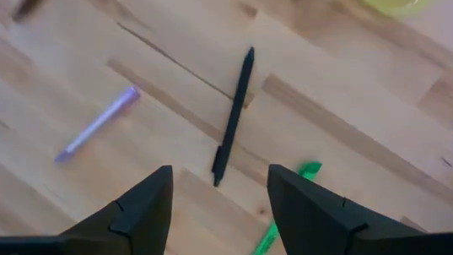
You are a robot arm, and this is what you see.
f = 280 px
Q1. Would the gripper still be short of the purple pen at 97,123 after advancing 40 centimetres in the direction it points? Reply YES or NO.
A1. NO

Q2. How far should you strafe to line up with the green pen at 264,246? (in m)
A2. right: 0.056

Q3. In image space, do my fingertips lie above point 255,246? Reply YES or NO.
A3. YES

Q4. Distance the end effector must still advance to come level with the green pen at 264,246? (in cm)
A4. 12.9

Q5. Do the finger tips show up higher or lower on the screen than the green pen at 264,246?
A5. higher

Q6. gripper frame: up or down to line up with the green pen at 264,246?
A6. down

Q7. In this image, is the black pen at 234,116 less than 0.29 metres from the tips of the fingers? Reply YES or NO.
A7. YES

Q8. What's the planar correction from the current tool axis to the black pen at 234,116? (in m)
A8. right: 0.024, down: 0.027

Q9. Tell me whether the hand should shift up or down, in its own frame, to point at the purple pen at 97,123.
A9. down

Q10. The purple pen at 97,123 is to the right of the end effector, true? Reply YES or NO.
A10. NO

